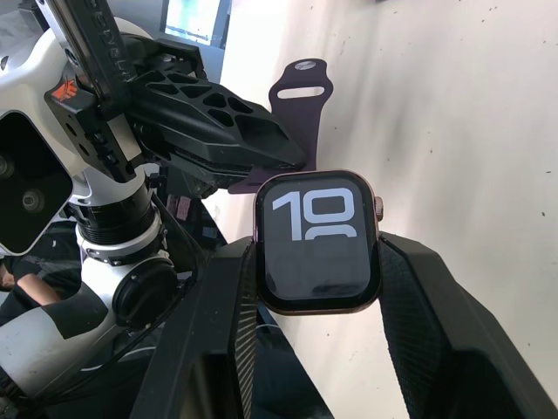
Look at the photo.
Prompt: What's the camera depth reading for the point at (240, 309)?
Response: Approximately 6.5 cm

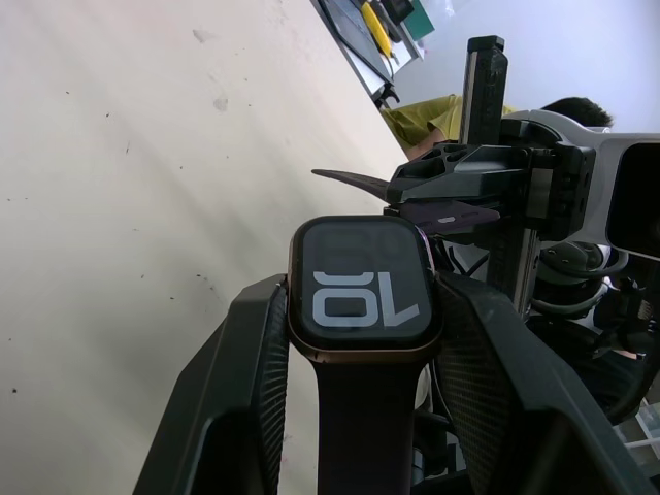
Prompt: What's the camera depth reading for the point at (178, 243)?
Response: Approximately 17.3 cm

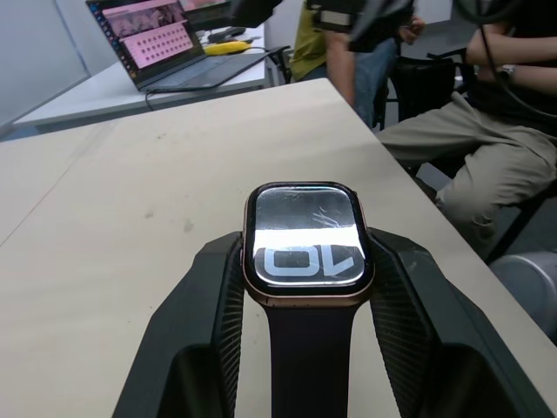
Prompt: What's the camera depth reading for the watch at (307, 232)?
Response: Approximately 9.5 cm

